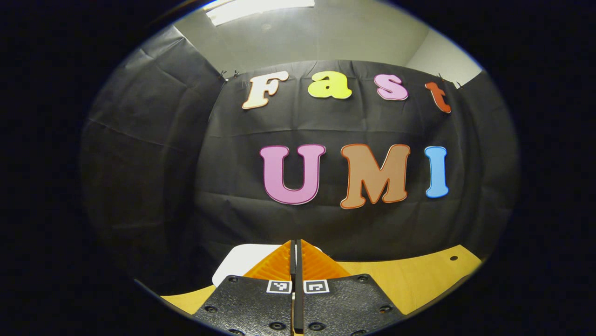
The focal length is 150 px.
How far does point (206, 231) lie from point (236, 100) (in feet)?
2.996

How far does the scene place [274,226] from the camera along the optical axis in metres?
0.660

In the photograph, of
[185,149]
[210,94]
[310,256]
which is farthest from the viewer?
[210,94]

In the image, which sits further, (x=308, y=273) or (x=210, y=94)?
(x=210, y=94)

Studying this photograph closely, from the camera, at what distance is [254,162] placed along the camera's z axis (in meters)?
0.710

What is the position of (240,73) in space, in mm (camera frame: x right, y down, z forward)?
(-427, -817, 824)

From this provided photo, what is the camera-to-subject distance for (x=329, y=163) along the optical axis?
2.032 ft

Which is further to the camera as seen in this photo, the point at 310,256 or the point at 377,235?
the point at 377,235

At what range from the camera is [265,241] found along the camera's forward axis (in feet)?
2.201

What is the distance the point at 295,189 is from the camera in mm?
661

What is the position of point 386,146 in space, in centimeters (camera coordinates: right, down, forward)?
(38.5, -11.2, 55.4)

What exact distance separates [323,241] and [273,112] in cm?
76.0

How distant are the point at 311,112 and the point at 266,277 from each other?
0.707 metres

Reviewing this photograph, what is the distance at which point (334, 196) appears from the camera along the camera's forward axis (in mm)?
614

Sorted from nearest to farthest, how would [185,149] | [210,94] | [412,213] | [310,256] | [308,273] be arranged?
[308,273] < [310,256] < [412,213] < [185,149] < [210,94]

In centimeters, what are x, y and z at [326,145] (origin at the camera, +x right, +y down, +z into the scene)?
(12.5, -11.9, 62.4)

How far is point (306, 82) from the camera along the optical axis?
0.678m

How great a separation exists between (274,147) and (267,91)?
39.8 cm

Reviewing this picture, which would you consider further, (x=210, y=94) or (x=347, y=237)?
(x=210, y=94)

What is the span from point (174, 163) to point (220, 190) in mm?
296

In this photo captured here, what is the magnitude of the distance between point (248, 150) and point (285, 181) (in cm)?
26.2

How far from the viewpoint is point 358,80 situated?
611 millimetres

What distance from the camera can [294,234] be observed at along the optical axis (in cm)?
64.1
